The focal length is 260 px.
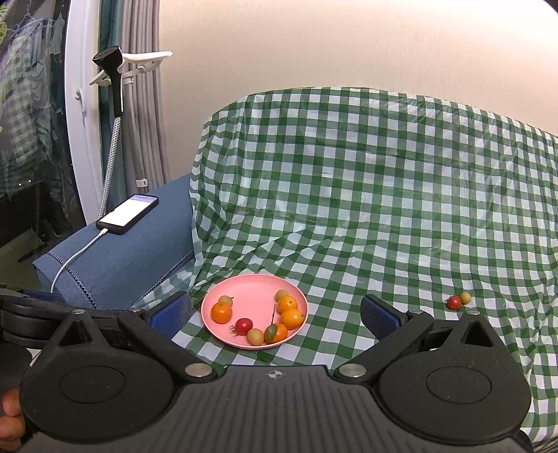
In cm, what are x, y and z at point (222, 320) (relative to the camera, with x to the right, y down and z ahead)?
(-9.8, 15.7, 45.1)

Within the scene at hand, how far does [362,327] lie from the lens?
45.2 centimetres

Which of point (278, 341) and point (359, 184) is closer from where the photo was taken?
point (278, 341)

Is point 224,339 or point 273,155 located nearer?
point 224,339

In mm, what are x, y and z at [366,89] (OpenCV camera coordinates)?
(280, -453, 696)

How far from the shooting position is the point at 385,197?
716mm

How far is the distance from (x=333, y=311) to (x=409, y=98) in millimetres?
665

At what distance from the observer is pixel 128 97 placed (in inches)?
28.90

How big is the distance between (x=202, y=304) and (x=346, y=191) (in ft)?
1.675

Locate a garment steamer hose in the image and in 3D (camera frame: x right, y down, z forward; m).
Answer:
(111,160), at (-0.582, -0.258, 0.765)

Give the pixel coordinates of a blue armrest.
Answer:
(118, 261)

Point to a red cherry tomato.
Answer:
[243, 325]

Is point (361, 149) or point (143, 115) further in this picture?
point (143, 115)

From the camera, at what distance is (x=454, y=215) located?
62.5cm

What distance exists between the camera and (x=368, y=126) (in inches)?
27.61

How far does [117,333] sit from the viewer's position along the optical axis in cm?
7.4

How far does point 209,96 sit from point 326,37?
1.762 ft

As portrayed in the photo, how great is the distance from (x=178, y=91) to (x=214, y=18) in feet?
1.251

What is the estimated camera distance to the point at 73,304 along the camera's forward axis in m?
0.306

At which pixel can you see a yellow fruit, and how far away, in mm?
(465, 297), 465 mm

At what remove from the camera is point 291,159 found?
0.768 metres

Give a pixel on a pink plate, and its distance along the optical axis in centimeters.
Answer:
(251, 292), 53.2 centimeters

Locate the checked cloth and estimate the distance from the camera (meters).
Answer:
[366, 194], 0.731 meters
